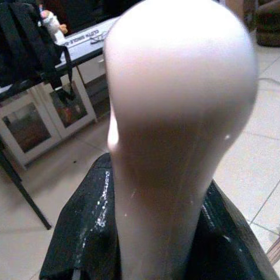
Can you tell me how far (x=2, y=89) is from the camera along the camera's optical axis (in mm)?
829

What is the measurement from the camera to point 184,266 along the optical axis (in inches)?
2.41

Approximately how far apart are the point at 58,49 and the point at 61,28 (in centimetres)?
9.2

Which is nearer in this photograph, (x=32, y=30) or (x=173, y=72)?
(x=173, y=72)

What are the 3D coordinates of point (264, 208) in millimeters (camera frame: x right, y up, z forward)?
(443, -248, 874)

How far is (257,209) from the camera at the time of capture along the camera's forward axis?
877 millimetres

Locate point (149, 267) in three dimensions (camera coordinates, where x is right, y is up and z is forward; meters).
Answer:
(0.002, -0.032, 0.059)

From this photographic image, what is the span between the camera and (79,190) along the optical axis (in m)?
0.07

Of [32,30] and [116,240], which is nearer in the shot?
[116,240]

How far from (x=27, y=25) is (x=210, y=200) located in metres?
0.85

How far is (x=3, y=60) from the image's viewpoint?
30.89 inches

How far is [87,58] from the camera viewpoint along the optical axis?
0.94 m

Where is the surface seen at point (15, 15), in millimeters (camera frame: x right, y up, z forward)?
(-384, 385, 703)

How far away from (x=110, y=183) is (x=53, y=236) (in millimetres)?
19

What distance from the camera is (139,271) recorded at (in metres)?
0.06

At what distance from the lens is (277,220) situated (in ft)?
2.72

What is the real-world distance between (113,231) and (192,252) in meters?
0.02

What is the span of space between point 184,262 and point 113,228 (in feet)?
0.07

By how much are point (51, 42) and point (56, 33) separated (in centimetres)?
7.1

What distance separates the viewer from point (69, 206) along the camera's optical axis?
6.2 centimetres
